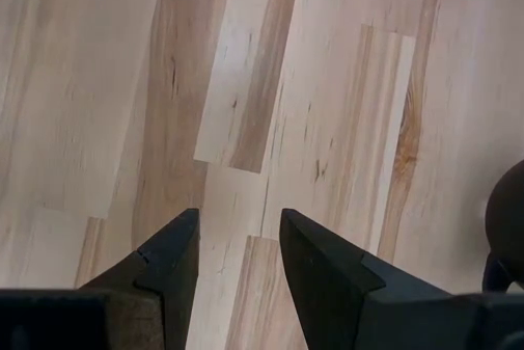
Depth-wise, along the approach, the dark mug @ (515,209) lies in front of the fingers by 7.6 centimeters.
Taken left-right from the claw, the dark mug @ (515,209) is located 16.3 centimeters to the right.
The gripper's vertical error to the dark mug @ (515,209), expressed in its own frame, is 3.3 centimeters down.
